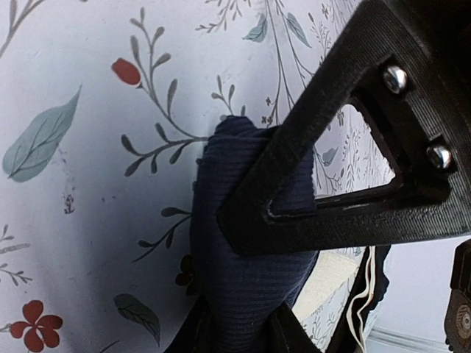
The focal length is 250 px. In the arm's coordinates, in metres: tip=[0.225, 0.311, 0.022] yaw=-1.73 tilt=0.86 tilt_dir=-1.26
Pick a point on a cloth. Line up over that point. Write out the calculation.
Cloth: pixel (243, 288)
Where the gripper would land: (215, 290)
Offset right in the picture ≈ -0.015 m, ignoring height (the point only appears right of the landing spot because of the viewpoint)
Offset up in the picture ≈ 0.020 m
Picture right, in the arm's axes = (cos(yaw), sin(yaw)) = (cos(-1.73), sin(-1.73)) = (-0.159, -0.987)
Picture up, in the arm's axes = (-sin(yaw), cos(yaw)) = (0.987, -0.159)
Move = offset right × picture right + offset up × picture up = -0.015 × (-0.159, -0.987) + 0.020 × (0.987, -0.159) = (0.022, 0.012) m
New position = tip + move = (0.225, 0.311) + (0.022, 0.012) = (0.247, 0.323) m
Distance to move = √(0.022² + 0.012²) = 0.025 m
Already lined up (within 0.02 m)? 0.025 ≥ 0.02, so no
